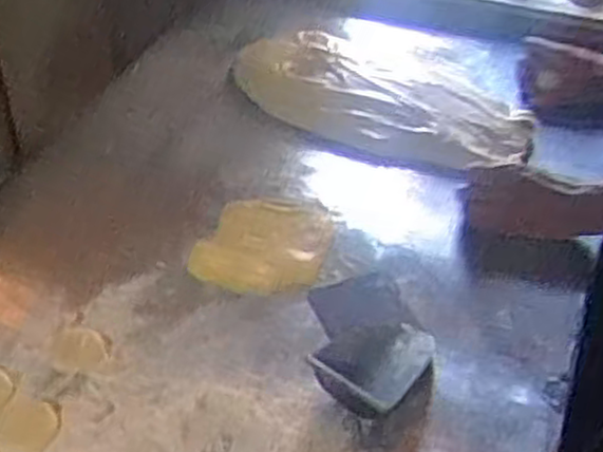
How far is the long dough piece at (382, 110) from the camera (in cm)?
103.9
